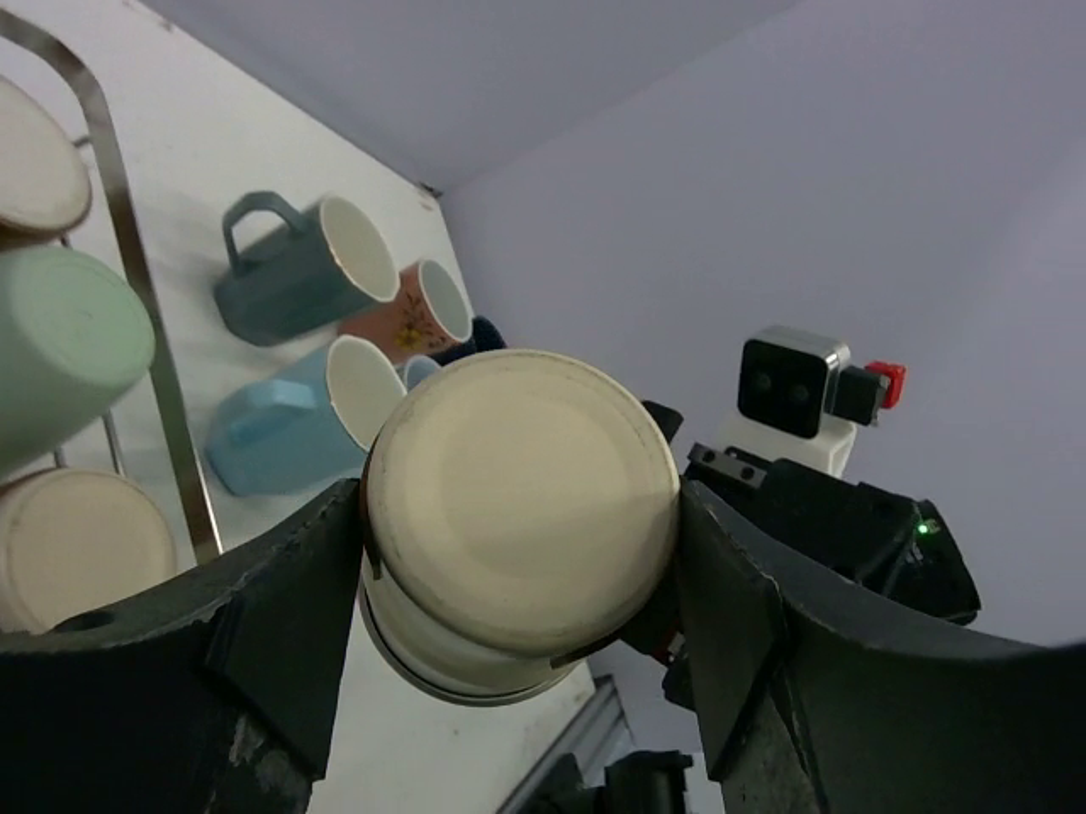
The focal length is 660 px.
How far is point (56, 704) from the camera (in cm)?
5.2
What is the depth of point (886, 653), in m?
0.061
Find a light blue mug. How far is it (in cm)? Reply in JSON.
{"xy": [299, 428], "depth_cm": 37.9}
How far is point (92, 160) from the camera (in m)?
0.418
